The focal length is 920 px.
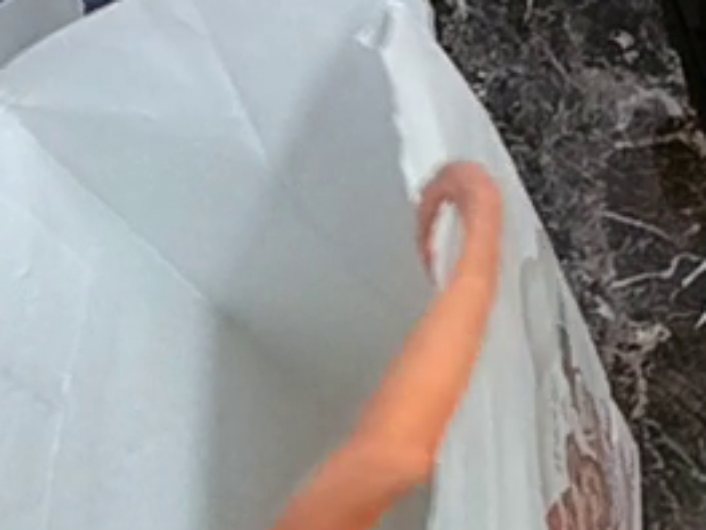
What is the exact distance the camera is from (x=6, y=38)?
0.49m

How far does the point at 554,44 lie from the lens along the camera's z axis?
53.0 cm

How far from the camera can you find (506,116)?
1.666 ft

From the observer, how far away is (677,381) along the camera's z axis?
39.9 centimetres

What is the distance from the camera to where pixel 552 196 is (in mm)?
471

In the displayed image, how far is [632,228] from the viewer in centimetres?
44.9

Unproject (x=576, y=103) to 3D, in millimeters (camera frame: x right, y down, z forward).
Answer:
(124, -92, 502)

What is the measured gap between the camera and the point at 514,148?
1.620ft

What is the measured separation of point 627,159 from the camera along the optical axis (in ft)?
1.55

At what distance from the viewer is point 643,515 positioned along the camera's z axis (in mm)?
371
